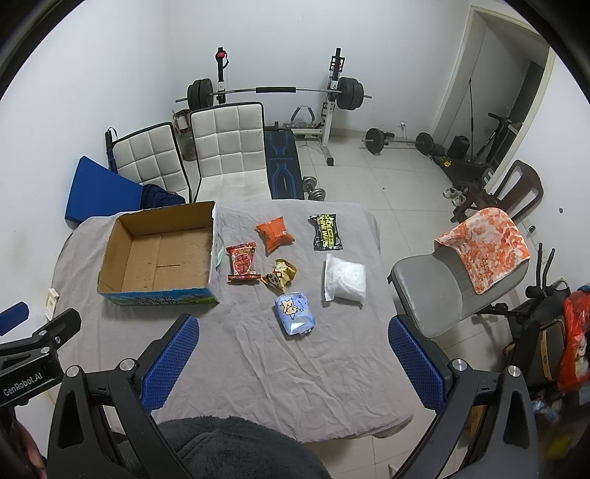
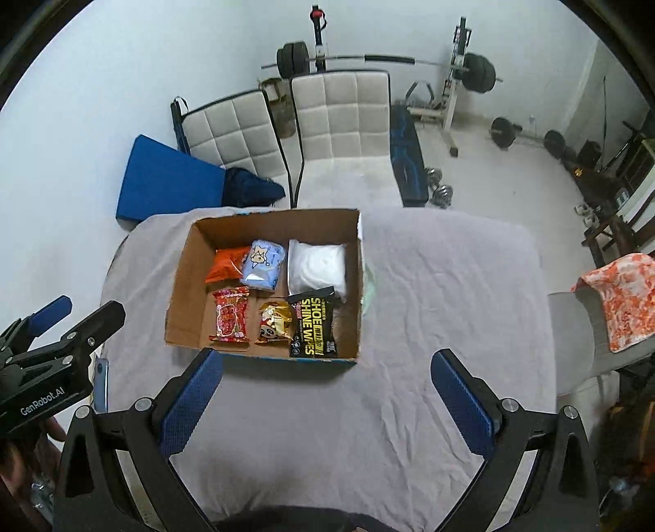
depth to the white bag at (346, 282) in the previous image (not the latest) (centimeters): 54
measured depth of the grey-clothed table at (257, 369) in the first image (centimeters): 46
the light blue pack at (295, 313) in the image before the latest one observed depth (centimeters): 50
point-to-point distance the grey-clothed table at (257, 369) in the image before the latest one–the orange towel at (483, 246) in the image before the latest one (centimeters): 103
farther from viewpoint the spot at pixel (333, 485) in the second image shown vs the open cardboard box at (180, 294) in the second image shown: open cardboard box at (180, 294) in the second image shown
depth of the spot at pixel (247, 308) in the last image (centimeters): 48
